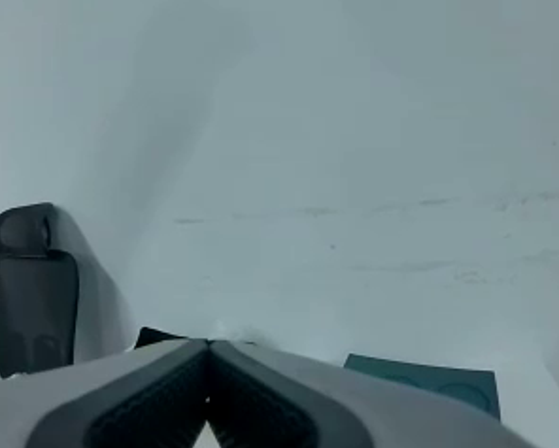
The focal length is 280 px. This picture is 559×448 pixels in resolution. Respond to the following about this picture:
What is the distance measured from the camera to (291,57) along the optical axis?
45.9cm

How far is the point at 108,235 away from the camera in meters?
0.667

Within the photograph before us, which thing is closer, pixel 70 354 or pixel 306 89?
pixel 306 89

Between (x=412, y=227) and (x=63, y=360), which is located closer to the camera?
(x=412, y=227)

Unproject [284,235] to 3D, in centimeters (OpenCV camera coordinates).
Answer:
(0.9, 2.1, 54.0)

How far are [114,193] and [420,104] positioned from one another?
683mm

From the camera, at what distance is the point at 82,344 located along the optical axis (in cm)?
83.0

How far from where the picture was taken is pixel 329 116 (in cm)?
47.0

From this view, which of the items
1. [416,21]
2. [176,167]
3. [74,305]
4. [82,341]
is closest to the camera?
[416,21]

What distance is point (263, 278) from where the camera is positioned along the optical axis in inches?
22.49

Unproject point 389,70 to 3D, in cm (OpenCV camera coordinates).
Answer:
(18.8, -24.2, 42.8)

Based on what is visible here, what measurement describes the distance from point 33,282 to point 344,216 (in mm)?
916

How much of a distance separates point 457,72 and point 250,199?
1.373ft

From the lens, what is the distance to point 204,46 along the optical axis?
48.9 cm

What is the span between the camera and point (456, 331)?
0.493 metres

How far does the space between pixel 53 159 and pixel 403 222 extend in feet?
3.023

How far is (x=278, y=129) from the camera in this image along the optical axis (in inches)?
19.56

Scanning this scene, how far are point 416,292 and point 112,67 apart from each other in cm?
81.2

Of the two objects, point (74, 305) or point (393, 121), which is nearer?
point (393, 121)

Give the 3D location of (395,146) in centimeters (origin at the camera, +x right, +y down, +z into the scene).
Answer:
(19.3, -12.3, 45.6)

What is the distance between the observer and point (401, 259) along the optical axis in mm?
494

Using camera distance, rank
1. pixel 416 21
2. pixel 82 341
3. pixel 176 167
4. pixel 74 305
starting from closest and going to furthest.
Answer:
pixel 416 21
pixel 176 167
pixel 74 305
pixel 82 341

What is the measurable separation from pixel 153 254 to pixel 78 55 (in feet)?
1.922
